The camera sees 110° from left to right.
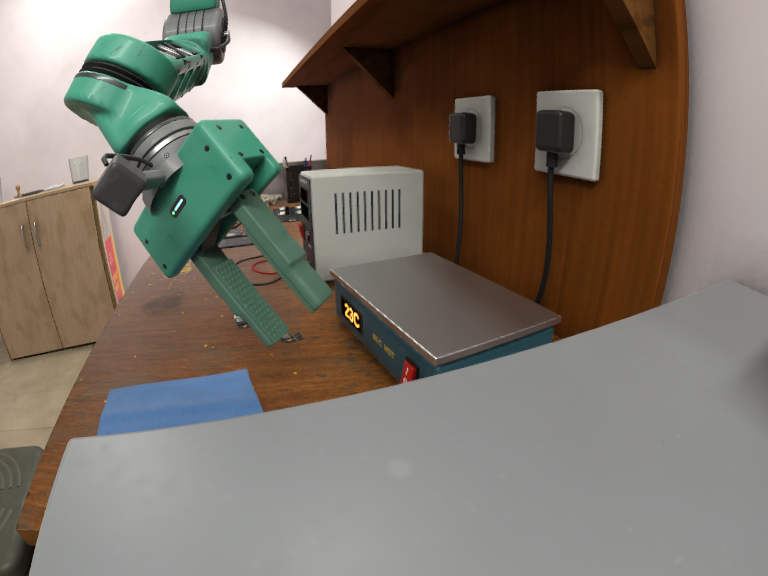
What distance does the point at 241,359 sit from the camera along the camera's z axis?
364 millimetres

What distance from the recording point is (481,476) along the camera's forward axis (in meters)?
0.091

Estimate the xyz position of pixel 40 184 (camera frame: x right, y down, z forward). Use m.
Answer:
(-2.067, -0.623, 1.710)

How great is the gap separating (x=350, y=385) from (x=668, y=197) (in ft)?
0.993

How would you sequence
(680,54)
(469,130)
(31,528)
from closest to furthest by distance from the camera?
(31,528) → (680,54) → (469,130)

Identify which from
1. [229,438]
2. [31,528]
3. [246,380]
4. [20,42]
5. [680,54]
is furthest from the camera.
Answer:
[20,42]

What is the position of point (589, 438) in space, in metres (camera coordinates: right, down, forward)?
(0.060, 0.044, 0.100)

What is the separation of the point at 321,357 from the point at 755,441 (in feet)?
1.116

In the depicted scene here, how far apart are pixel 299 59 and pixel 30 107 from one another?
1736 millimetres

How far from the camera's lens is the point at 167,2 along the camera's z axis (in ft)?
5.546

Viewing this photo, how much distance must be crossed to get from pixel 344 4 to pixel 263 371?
3.628ft

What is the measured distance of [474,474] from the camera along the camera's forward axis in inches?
3.63

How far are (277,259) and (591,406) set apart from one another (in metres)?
0.196

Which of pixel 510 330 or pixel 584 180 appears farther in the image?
pixel 584 180

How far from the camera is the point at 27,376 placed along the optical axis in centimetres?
146.3

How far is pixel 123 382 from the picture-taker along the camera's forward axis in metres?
0.316

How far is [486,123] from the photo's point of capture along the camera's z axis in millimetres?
442

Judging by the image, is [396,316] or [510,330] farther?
[396,316]

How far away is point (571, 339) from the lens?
0.155 m

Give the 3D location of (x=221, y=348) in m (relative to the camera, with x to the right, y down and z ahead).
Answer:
(-0.167, 0.062, 0.383)

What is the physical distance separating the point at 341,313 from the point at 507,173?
0.819 feet

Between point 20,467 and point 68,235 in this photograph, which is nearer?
point 20,467

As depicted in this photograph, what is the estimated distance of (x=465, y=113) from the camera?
44.8 centimetres
